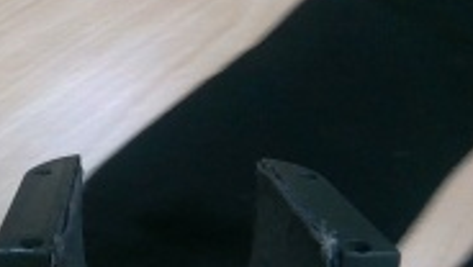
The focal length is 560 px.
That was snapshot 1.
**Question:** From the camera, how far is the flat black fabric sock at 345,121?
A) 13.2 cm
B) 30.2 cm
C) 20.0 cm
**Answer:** C)

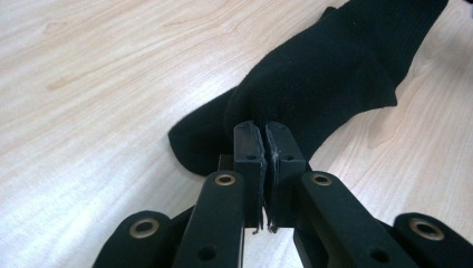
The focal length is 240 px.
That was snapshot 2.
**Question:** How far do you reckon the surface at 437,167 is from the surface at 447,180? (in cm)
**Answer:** 1.3 cm

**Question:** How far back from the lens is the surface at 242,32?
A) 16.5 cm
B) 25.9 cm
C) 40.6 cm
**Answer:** B)

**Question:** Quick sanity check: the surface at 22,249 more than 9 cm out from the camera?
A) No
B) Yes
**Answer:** B)

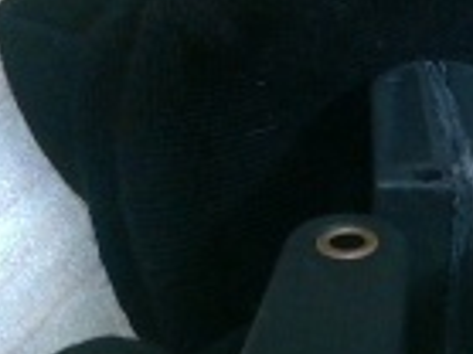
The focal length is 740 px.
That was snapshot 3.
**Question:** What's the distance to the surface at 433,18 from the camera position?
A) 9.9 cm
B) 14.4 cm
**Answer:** A)

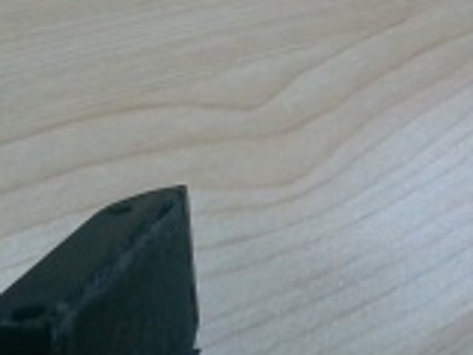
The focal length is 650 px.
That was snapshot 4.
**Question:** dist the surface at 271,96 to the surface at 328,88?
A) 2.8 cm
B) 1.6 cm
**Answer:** B)

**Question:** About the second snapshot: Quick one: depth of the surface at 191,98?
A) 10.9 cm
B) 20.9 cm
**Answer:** B)

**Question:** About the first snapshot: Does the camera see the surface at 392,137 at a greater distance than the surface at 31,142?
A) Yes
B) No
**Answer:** A)

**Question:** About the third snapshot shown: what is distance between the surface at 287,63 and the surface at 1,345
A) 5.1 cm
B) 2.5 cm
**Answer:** A)

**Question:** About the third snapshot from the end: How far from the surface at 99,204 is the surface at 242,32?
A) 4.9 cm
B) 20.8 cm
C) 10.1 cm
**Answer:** B)

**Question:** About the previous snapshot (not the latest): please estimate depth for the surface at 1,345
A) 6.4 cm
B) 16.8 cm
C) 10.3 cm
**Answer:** C)

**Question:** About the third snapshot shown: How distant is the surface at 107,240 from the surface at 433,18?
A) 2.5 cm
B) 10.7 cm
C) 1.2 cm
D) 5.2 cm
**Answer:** D)

